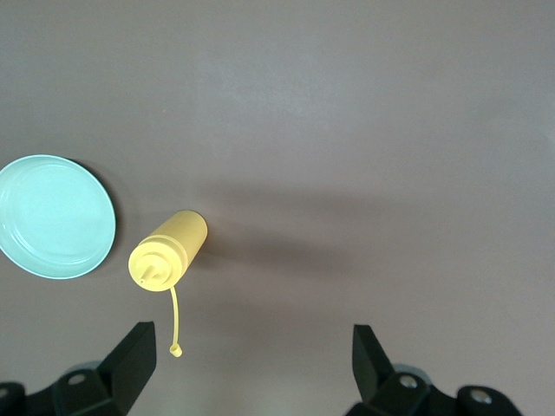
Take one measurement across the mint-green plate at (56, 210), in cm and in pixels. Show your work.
Actual size ≈ 19.7 cm
Opposite edges: (57, 157), (57, 278)
Size in pixels = 278 - 157 = 121 px
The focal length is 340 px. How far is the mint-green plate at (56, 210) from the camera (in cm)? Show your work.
Distance = focal length × actual size / size in pixels = 340 × 19.7 / 121 = 55.4 cm
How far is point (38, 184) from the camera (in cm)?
52.3
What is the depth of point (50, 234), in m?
0.542
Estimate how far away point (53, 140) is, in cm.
51.5
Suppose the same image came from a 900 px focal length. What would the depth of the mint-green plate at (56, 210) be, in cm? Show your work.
Distance = focal length × actual size / size in pixels = 900 × 19.7 / 121 = 146.5 cm
